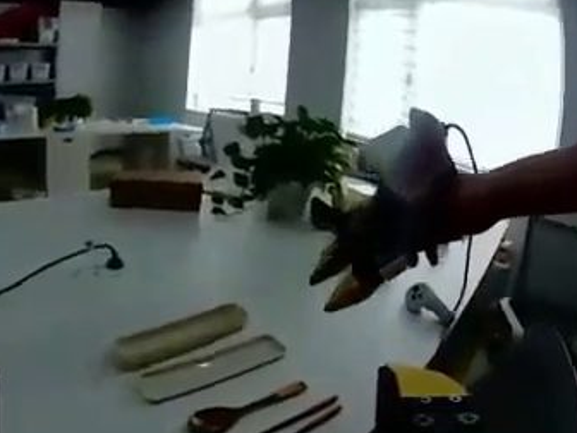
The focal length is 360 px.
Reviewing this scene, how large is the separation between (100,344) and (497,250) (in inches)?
53.14

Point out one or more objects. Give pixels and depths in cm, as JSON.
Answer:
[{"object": "flat tray", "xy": [215, 366], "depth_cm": 50.0}, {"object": "potted plant", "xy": [292, 160], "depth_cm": 117.2}, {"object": "raised beige lid", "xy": [181, 337], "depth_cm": 52.4}, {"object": "wooden spoon", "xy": [212, 421], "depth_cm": 38.8}]

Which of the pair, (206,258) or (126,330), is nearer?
(126,330)

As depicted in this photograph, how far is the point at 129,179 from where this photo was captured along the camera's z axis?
3.507ft

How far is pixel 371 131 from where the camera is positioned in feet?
9.804

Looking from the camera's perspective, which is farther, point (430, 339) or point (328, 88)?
point (328, 88)

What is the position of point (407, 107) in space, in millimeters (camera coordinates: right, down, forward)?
(991, -843, 2722)

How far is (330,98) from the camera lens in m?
3.163

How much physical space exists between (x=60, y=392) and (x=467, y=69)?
9.423 ft

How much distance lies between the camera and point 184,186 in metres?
1.119

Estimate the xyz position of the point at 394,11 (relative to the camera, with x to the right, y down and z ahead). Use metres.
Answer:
(0.973, -1.656, 2.602)

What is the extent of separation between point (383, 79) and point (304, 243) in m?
2.272

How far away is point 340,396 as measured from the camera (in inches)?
19.08

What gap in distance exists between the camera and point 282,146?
117.8cm

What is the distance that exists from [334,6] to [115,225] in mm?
2932

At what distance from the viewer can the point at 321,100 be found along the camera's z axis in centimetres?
321.7

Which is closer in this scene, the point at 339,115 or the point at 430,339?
the point at 430,339

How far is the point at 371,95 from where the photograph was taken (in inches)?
114.99
